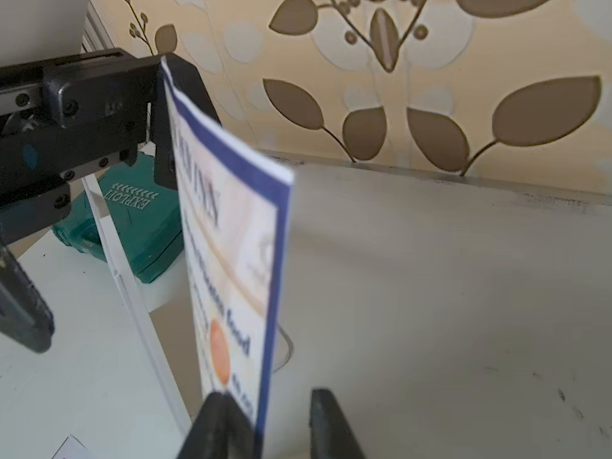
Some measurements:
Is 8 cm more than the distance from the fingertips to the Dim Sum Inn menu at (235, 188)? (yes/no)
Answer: Yes
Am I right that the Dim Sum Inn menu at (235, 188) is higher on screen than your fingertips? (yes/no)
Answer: Yes
